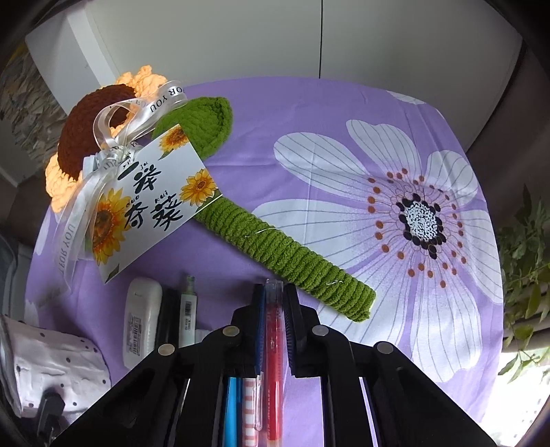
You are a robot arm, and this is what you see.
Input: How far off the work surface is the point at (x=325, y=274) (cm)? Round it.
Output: ~2cm.
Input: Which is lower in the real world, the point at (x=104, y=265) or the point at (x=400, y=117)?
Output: The point at (x=400, y=117).
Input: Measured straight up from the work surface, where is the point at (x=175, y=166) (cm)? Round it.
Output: ~3cm.
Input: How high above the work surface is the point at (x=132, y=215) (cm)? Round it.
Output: ~3cm.
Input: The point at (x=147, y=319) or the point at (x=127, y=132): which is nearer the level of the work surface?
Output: The point at (x=147, y=319).
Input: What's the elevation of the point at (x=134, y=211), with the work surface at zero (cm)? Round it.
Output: ~3cm.
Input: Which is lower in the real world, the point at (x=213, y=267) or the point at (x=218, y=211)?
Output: The point at (x=213, y=267).
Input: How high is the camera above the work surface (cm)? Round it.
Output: ~13cm.
